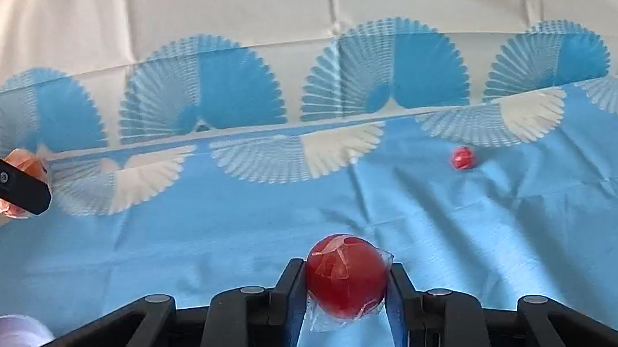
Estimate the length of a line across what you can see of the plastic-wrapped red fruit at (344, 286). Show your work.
True span ≈ 2.6 cm
Edge pixels: (341, 318), (351, 236)
Span in the image = √((351 - 341)² + (318 - 236)²) = 83 px
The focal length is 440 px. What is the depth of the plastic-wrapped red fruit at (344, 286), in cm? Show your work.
Distance from the camera = focal length × true span / span in the image = 440 × 2.6 / 83 = 13.8 cm
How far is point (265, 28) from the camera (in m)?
0.612
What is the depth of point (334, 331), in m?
0.364
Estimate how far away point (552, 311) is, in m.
0.084
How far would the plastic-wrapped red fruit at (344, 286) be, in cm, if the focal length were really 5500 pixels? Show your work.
Distance from the camera = focal length × true span / span in the image = 5500 × 2.6 / 83 = 172.3 cm
